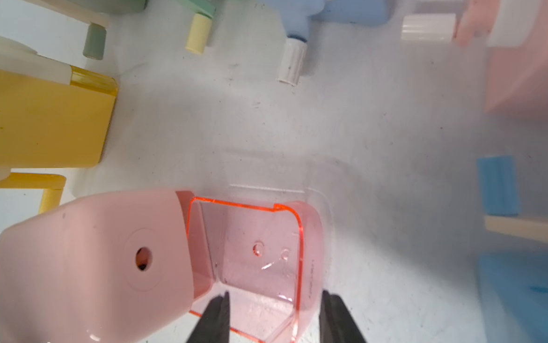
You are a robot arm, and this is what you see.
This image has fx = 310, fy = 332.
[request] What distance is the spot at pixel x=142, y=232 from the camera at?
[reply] About 12.7 cm.
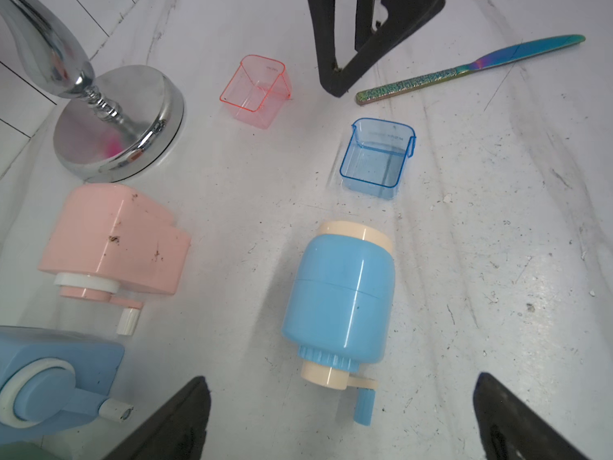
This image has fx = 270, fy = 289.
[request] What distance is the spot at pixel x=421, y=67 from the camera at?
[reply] About 27.7 cm.
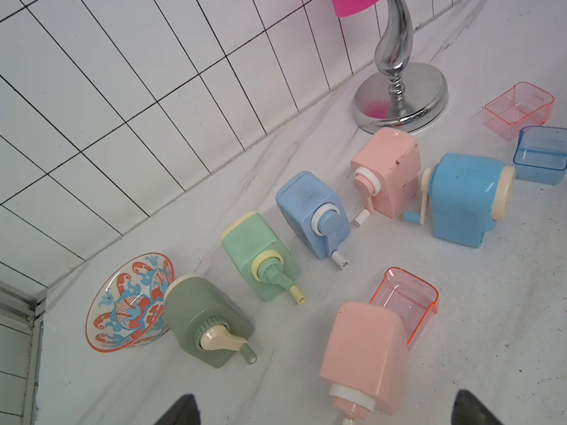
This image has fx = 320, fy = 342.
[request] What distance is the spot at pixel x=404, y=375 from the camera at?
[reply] About 26.7 cm.
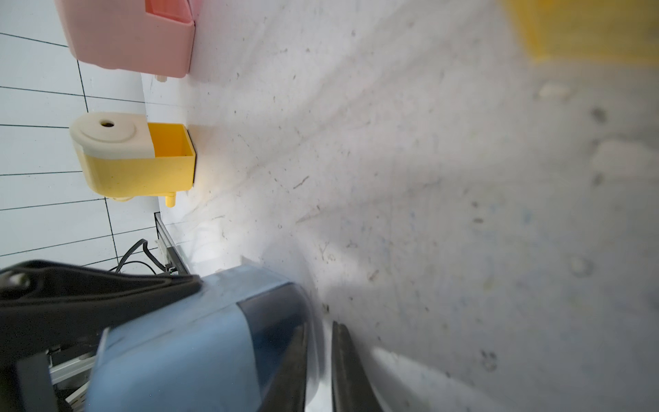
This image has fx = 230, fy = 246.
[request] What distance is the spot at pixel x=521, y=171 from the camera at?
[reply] About 4.9 cm.
